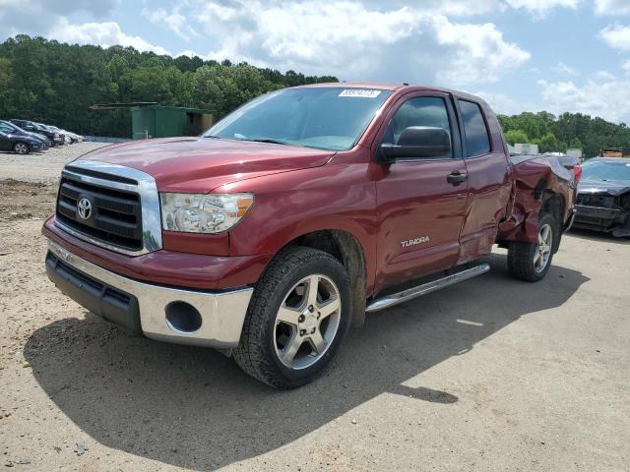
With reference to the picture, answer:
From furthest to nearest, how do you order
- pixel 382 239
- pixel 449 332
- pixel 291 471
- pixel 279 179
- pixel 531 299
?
1. pixel 531 299
2. pixel 449 332
3. pixel 382 239
4. pixel 279 179
5. pixel 291 471

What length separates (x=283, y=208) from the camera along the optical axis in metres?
3.00

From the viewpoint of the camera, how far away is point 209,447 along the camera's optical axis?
268 cm

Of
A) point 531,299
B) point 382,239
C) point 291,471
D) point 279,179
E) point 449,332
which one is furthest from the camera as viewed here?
point 531,299

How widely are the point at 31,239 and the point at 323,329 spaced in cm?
446

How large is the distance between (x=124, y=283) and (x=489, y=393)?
2335 mm

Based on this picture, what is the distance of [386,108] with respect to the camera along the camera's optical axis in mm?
3898

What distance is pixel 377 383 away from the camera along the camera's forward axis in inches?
137

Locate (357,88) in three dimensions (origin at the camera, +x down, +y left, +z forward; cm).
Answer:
(-117, -34, 427)

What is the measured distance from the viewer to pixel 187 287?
276 centimetres

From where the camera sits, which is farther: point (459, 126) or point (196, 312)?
point (459, 126)

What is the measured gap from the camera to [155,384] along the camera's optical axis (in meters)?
3.26

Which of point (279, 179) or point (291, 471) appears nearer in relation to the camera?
point (291, 471)

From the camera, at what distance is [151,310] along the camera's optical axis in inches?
111

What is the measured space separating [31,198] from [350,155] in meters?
8.36

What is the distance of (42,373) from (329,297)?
1.81 metres

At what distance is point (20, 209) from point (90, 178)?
617 cm

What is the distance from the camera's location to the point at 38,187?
38.6 ft

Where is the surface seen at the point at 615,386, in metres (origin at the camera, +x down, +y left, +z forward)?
(1.03, -2.06, 3.69)

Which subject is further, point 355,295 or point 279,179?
point 355,295

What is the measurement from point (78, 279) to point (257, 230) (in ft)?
3.81

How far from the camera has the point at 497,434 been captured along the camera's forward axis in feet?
9.84

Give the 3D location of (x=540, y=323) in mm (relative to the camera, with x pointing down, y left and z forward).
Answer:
(789, -2046, 4895)
